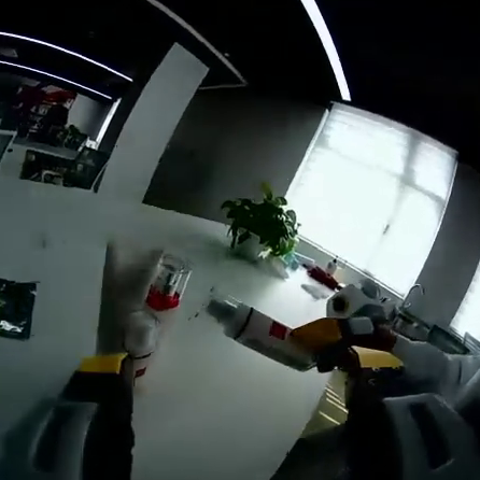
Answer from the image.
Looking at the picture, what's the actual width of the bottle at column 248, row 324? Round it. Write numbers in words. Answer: Three centimetres.
